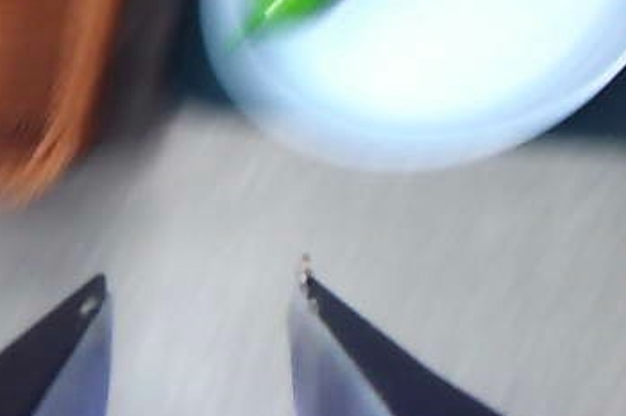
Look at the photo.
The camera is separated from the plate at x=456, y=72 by 0.343 metres.
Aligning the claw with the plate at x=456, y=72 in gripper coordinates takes 0.108 metres right and 0.025 metres down.
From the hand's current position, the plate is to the right.
